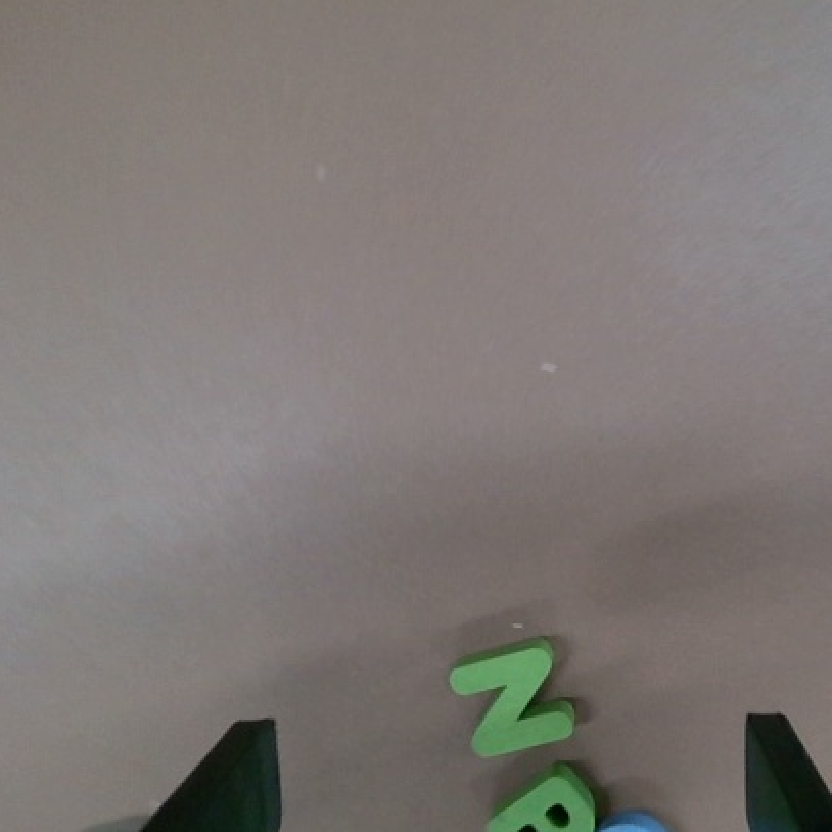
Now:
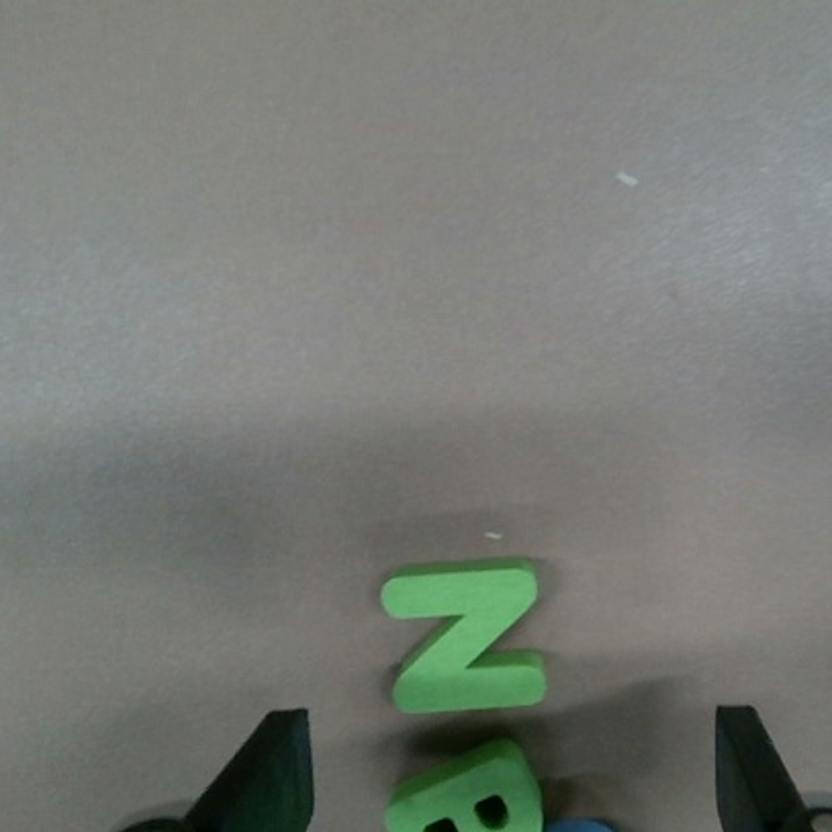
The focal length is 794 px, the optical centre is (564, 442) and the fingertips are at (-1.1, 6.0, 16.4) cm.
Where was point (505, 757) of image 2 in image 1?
[560, 776]
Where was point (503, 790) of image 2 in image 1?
[562, 799]
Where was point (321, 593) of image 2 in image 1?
[413, 686]
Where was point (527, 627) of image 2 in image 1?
[556, 683]
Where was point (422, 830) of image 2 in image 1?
out of view
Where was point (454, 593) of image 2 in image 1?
[497, 671]
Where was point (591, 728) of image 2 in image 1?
[625, 745]
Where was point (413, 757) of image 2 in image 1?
[499, 786]
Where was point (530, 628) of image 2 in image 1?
[559, 684]
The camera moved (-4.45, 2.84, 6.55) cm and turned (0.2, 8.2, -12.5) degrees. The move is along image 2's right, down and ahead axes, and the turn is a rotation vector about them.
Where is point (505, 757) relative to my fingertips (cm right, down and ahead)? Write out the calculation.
In image 1: (560, 776)
Lens distortion: small
Corrected for the turn = (560, 776) rotated by (-0.2, -8.2, 12.5) degrees = (372, 764)
Disparity in x = 372 - 505 = -133 px
Pixels from centre = 372 - 564 = -192 px
Depth = (focal length * move right - pixels from centre * move ahead) / disparity = (794 * (-4.45) - (-192) * 6.55) / (-133) = (-3533.3 - (-1257.6)) / (-133) = -2275.7 / (-133) = 17.1 cm
Right of the camera = (x - centre x) * depth / focal length = (505 - 564) * 17.1 / 794 = -1.3 cm
Down from the camera = (y - centre y) * depth / focal length = (757 - 442) * 17.1 / 794 = 6.8 cm
Offset = (right, down, depth) - fingertips = (-1.3, 6.8, 17.1) - (-1.1, 6.0, 16.4) = (-0.2, 0.8, 0.7) cm
If I closed now, would that point be between the fingertips? maybe
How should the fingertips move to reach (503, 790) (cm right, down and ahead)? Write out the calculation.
In image 1: (562, 799)
Lens distortion: small
Corrected for the turn = (562, 799) rotated by (-0.2, -8.2, 12.5) degrees = (369, 787)
Disparity in x = 369 - 503 = -134 px
Pixels from centre = 369 - 564 = -195 px
Depth = (focal length * move right - pixels from centre * move ahead) / disparity = (794 * (-4.45) - (-195) * 6.55) / (-134) = (-3533.3 - (-1277.25)) / (-134) = -2256.05 / (-134) = 16.8 cm
Right of the camera = (x - centre x) * depth / focal length = (503 - 564) * 16.8 / 794 = -1.3 cm
Down from the camera = (y - centre y) * depth / focal length = (790 - 442) * 16.8 / 794 = 7.4 cm
Offset = (right, down, depth) - fingertips = (-1.3, 7.4, 16.8) - (-1.1, 6.0, 16.4) = (-0.2, 1.4, 0.4) cm
If I closed now, would that point be between the fingertips? maybe
